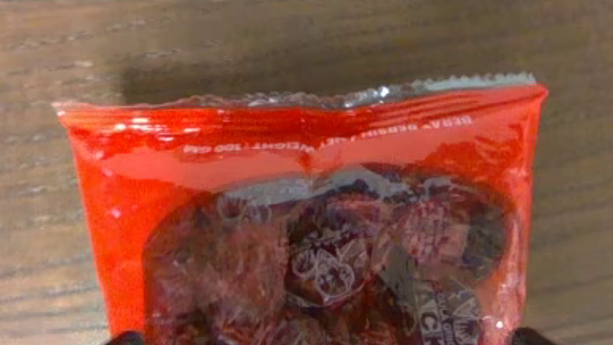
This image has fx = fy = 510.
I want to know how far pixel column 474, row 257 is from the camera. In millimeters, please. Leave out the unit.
102

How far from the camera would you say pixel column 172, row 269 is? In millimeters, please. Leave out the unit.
105

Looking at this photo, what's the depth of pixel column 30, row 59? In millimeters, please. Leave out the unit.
140

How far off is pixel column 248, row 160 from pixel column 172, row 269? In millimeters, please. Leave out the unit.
27

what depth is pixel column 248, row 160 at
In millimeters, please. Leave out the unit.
105

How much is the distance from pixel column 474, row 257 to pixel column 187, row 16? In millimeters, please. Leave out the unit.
97

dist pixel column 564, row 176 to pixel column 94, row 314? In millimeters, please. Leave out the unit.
132

